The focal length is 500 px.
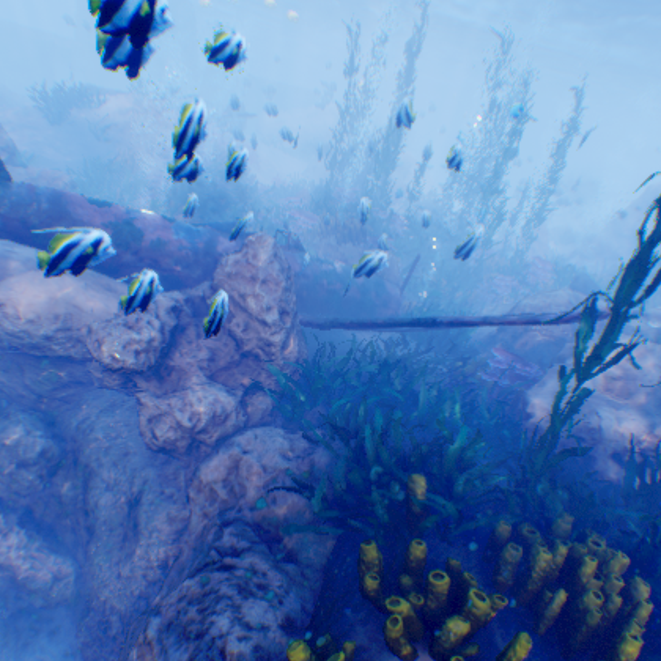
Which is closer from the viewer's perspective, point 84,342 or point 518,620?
point 518,620

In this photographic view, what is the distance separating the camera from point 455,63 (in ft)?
183

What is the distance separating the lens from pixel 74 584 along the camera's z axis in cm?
871

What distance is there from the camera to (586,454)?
25.2ft

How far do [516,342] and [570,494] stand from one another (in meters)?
5.80

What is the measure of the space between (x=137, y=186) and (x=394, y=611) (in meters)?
19.3

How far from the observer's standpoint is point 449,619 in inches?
146

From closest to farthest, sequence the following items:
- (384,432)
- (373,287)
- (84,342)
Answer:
(384,432), (84,342), (373,287)

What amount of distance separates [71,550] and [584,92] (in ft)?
199

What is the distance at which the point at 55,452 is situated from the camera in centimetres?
843

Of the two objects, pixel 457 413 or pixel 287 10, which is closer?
pixel 457 413

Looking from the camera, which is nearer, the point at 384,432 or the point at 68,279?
the point at 384,432

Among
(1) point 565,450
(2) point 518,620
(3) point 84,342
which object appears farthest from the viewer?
(3) point 84,342

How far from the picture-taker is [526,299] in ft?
39.4

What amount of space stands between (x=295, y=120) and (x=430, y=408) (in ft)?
133

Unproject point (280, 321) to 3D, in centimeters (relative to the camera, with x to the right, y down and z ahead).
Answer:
(-80, -10, 817)

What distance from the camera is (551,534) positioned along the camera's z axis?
16.0ft

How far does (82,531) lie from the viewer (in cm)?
801

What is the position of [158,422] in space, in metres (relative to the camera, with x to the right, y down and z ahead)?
(-2.53, 1.38, 7.22)

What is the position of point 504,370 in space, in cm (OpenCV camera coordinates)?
(341, 84, 995)

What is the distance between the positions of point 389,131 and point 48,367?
1452cm

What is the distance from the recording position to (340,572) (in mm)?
4839

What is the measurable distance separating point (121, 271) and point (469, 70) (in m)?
58.1
